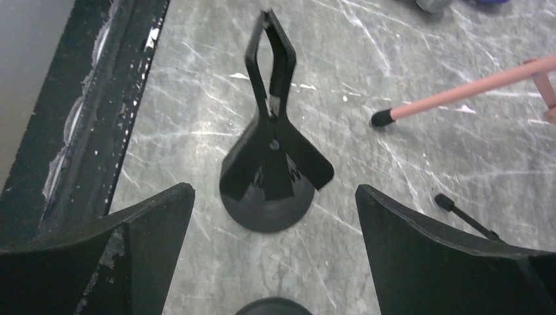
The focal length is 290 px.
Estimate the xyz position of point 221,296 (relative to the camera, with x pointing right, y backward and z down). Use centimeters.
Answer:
(-6.6, -30.3, 15.0)

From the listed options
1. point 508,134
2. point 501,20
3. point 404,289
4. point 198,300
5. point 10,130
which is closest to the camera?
point 404,289

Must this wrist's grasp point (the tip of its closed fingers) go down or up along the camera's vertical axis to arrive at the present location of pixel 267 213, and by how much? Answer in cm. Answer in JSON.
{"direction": "down", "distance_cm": 4.6}

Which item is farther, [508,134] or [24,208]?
[508,134]

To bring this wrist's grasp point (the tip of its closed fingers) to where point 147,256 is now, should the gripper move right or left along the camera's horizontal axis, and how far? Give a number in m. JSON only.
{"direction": "left", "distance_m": 0.043}

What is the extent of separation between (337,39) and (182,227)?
34.3 cm

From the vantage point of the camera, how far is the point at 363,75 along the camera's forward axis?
1.243ft

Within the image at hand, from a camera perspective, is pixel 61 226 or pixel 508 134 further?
pixel 508 134

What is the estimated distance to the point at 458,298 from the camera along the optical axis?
0.06 meters

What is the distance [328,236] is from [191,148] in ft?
0.63

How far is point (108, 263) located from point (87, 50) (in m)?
0.39

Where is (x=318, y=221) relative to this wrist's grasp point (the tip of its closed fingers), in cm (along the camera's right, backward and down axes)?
(4.7, -17.9, 5.6)

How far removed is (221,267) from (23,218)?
0.731 ft

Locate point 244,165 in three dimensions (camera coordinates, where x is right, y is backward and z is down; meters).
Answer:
(-0.016, -0.120, 0.004)

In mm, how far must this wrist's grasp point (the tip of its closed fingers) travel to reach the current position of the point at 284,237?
187

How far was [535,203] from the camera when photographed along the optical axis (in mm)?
346

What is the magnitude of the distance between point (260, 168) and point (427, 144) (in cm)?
30.2

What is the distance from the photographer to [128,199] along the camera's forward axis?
0.32 metres

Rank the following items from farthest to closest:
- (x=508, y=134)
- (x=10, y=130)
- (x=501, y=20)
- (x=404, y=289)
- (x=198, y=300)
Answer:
(x=501, y=20) > (x=508, y=134) > (x=10, y=130) > (x=198, y=300) > (x=404, y=289)

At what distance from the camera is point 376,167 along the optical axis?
348 mm

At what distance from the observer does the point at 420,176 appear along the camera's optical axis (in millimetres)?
348

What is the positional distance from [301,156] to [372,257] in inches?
2.12

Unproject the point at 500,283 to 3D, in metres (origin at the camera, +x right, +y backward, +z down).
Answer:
(0.040, -0.052, 0.024)

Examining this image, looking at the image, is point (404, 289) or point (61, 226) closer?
point (404, 289)

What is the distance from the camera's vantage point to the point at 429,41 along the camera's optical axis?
0.40 meters

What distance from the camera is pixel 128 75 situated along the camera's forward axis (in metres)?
0.36

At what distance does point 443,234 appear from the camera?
8.2 cm
